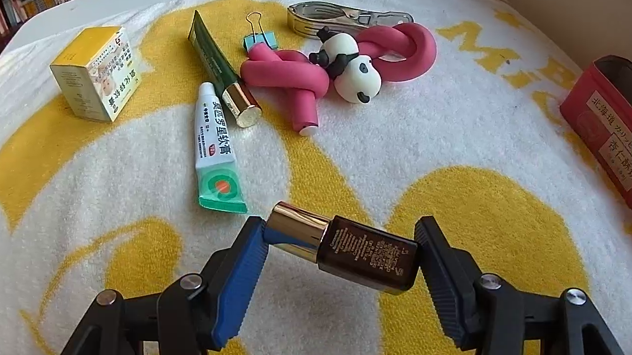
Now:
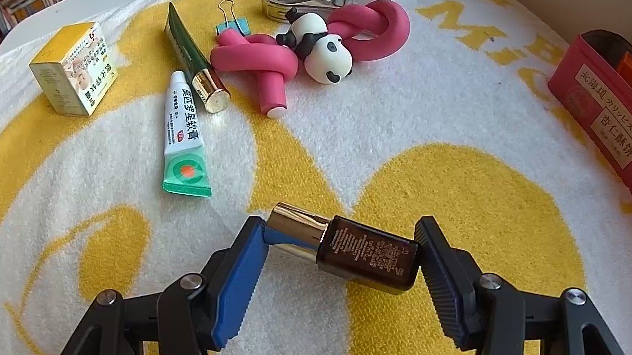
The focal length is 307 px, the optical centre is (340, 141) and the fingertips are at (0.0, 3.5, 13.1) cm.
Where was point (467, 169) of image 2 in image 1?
[486, 191]
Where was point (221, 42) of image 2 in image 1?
[252, 56]
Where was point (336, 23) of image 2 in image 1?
[364, 42]
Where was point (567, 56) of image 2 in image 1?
[579, 82]
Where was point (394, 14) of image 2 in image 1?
[422, 37]
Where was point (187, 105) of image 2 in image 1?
[218, 118]
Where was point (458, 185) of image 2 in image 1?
[478, 206]
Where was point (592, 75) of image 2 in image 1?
[603, 101]
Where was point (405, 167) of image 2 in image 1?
[431, 189]
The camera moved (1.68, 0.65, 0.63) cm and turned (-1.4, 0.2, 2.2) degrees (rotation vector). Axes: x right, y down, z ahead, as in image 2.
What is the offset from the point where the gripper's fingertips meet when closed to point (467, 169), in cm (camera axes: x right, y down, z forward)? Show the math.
Match in image 1: (486, 191)
Lens distortion: too large to triangulate
Depth by eye ≈ 16.5 cm
Right of the camera ≈ 7.2 cm
Down from the camera ≈ 1.6 cm
From the fingertips = (right, down, depth) − fingertips = (7.2, 1.6, 16.5) − (0.0, 3.5, 13.1) = (7.2, -1.9, 3.4) cm
Is that point where the fingertips would close? no
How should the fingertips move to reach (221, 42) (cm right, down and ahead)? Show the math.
Match in image 1: (252, 56)
Lens distortion: too large to triangulate
Depth by eye ≈ 18.2 cm
Right of the camera ≈ -7.8 cm
Down from the camera ≈ -6.5 cm
From the fingertips = (right, down, depth) − fingertips = (-7.8, -6.5, 18.2) − (0.0, 3.5, 13.1) = (-7.8, -10.0, 5.1) cm
Is that point where the fingertips would close? no
